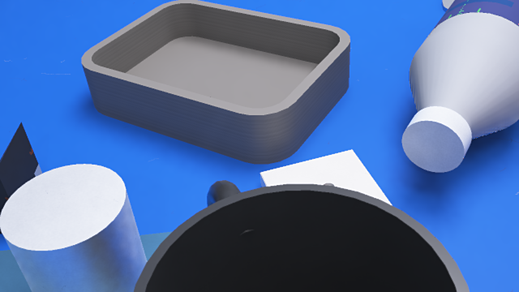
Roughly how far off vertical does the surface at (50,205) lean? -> 90 deg
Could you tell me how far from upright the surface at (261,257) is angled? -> 0 deg
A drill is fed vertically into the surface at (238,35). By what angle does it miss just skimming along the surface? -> 0 deg
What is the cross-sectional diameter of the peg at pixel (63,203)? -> 44 mm
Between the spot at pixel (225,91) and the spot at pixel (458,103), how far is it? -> 156 mm
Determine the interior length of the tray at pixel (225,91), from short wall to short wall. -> 142 mm
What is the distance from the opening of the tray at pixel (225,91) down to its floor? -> 28 mm
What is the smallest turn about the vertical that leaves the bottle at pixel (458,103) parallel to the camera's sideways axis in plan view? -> 59 deg
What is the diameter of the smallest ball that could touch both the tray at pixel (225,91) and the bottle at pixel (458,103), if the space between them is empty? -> 44 mm
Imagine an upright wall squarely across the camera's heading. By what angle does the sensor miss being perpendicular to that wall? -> 52 deg
